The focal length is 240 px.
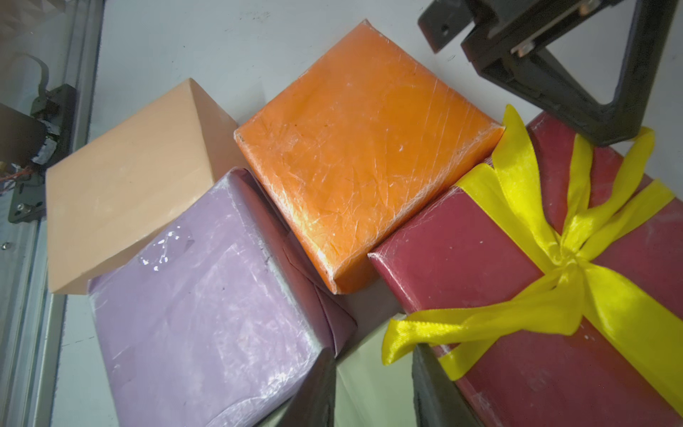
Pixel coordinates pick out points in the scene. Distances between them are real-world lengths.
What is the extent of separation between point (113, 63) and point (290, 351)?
0.52 m

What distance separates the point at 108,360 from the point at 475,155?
0.26 meters

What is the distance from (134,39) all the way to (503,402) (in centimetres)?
60.9

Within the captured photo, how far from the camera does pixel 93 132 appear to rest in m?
0.34

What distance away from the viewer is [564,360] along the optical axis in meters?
0.11

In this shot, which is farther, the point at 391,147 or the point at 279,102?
the point at 279,102

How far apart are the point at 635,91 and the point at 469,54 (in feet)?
0.23

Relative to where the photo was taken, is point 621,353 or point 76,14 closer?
point 621,353

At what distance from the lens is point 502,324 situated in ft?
0.33

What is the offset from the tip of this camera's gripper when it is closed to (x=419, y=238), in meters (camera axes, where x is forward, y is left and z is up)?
(0.038, -0.037, 0.041)

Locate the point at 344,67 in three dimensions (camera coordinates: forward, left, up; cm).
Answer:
(17.3, 0.5, 10.3)

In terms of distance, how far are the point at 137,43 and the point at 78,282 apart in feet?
1.22

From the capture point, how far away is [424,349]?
0.09 m

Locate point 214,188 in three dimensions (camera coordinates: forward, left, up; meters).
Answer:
(0.177, 0.101, 0.021)

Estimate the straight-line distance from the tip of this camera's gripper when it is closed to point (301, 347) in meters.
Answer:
0.05

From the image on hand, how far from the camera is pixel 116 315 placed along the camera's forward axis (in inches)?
6.30

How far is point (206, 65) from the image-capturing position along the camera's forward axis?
0.33 m

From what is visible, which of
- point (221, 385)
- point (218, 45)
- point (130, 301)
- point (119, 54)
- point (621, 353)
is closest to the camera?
point (621, 353)

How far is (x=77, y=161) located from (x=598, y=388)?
416 millimetres

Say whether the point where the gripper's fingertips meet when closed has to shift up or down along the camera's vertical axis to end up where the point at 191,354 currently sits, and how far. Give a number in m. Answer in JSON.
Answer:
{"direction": "down", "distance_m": 0.026}

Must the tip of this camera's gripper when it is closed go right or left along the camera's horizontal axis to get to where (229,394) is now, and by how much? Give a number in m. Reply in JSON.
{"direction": "left", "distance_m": 0.069}

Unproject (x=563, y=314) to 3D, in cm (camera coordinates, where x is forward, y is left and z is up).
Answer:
(10.8, -9.6, -4.0)

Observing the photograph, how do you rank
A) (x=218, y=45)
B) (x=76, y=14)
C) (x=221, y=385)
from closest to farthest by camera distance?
(x=221, y=385) → (x=218, y=45) → (x=76, y=14)

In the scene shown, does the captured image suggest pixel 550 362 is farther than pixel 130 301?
No

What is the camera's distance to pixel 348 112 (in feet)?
0.53

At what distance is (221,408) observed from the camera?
0.438 ft

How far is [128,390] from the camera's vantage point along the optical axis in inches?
5.67
